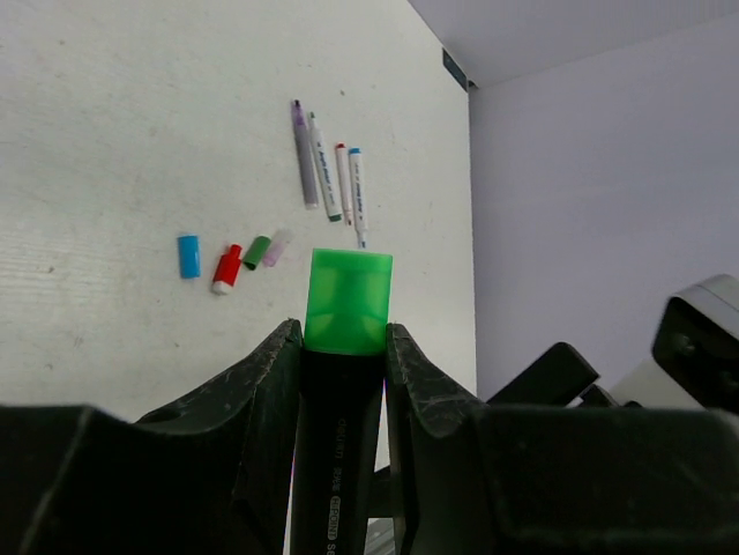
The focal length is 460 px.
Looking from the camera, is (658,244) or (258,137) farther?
(658,244)

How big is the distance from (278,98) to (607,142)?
604 mm

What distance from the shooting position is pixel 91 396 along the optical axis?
273 millimetres

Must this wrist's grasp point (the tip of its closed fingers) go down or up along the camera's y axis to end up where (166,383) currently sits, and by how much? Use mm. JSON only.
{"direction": "down", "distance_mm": 54}

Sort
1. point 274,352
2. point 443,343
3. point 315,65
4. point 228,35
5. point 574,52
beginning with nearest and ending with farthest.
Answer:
point 274,352 < point 228,35 < point 315,65 < point 443,343 < point 574,52

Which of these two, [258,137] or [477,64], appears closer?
[258,137]

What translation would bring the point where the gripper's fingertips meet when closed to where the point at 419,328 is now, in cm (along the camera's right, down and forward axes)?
(8.7, 4.8, 48.0)

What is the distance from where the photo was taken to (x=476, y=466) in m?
0.031

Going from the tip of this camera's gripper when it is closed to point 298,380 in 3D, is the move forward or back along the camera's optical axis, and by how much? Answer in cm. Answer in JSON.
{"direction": "back", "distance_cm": 5.5}

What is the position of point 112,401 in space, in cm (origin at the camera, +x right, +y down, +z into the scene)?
(-15.7, 7.6, 28.4)

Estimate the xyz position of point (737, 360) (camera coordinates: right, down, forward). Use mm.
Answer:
(130, 27, 154)

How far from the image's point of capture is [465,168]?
0.814m

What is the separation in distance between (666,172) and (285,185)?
2.064 ft

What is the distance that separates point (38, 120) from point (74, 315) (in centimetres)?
11.4

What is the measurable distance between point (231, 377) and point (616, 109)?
0.868 m

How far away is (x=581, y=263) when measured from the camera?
2.513 ft

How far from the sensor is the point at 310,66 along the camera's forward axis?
1.524 ft

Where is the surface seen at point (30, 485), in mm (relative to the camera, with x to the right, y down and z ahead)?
(-23, 14, 31)

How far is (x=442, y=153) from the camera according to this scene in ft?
2.402

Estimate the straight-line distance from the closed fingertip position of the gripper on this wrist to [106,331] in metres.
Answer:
0.205

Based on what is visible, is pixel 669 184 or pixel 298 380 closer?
pixel 298 380

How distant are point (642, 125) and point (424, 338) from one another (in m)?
0.511

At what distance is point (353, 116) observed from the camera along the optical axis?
0.525 meters

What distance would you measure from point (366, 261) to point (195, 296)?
9.18 inches

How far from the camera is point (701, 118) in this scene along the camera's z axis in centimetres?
69.1

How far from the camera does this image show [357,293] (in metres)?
0.141

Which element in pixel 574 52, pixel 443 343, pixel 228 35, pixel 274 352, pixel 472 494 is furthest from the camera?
pixel 574 52
